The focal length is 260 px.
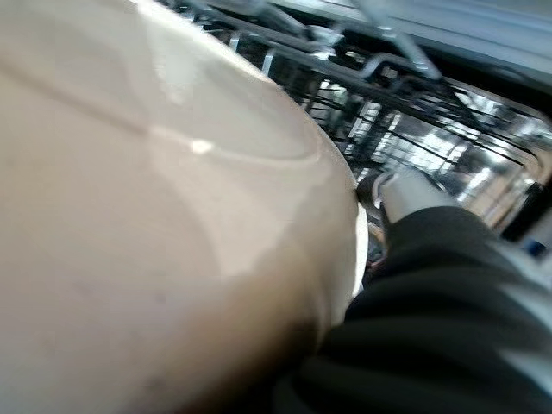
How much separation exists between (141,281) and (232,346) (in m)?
0.024

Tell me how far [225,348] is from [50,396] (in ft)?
0.095

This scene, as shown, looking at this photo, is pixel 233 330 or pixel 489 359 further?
pixel 233 330

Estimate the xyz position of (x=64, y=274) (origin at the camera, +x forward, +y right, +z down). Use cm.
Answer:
(4.6, -3.5, 1.1)

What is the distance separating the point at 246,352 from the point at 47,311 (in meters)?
0.037

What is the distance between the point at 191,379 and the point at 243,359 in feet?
0.037

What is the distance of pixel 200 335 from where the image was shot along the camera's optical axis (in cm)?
5.3

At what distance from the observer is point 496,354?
0.118 ft

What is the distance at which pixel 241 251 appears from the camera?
63 millimetres

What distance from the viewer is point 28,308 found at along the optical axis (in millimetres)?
42

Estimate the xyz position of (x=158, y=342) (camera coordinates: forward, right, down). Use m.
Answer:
(0.050, -0.021, 0.025)

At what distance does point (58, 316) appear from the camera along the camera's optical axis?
0.044 metres

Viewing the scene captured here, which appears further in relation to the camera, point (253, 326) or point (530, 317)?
point (253, 326)

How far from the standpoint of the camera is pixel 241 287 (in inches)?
2.37

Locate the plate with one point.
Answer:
[154, 216]

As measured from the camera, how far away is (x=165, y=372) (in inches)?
1.96

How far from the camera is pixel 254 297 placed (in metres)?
0.061
